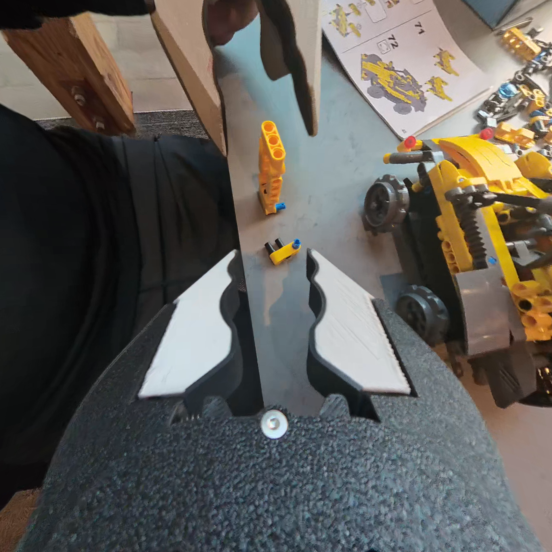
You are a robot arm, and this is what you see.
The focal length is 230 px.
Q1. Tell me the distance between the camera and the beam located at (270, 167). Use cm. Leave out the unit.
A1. 12.5

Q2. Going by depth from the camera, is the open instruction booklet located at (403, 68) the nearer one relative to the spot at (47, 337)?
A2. no

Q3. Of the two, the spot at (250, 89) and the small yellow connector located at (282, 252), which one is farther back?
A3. spot at (250, 89)

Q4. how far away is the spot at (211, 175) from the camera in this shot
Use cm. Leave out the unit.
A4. 29.7

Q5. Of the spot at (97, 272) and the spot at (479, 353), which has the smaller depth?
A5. spot at (479, 353)

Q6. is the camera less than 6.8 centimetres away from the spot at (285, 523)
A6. yes

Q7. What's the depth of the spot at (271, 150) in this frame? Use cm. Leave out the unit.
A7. 11.8

